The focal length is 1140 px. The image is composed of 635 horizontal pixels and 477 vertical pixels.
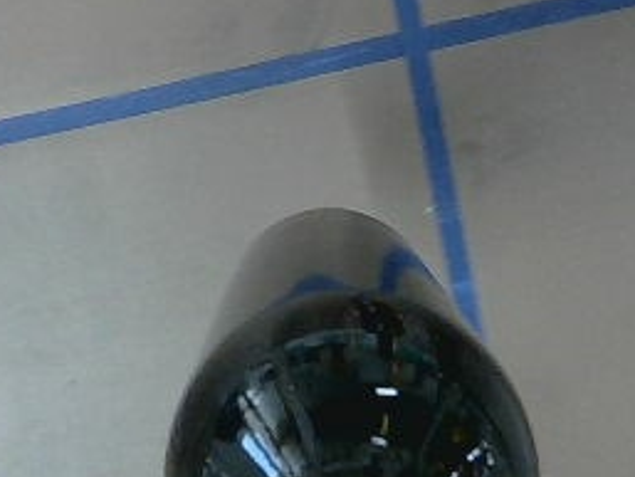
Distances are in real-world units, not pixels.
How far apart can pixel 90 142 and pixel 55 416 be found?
0.118 metres

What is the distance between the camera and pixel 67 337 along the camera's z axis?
0.477 meters

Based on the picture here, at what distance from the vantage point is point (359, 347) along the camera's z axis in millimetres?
210

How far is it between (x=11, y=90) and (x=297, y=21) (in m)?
0.118

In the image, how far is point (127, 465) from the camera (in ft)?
1.604

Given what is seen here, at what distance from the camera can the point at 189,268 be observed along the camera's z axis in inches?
18.61

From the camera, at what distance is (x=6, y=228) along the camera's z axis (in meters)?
0.466

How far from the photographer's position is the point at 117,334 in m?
0.477

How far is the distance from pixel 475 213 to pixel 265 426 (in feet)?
0.921

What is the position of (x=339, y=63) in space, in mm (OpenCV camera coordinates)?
(9, -71, 458)

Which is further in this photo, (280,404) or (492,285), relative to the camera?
(492,285)

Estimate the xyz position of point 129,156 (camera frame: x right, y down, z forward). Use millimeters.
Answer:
(-76, -33, 462)

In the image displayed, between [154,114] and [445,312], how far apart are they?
0.839ft

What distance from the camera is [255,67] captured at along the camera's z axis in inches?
18.00

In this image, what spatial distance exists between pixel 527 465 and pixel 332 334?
4.4 centimetres

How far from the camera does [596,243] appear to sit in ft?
1.567

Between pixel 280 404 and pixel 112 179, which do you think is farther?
pixel 112 179

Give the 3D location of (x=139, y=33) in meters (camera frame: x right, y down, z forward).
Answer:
(-0.071, -0.082, 0.452)

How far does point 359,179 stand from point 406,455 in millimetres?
277

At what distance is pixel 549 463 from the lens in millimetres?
497
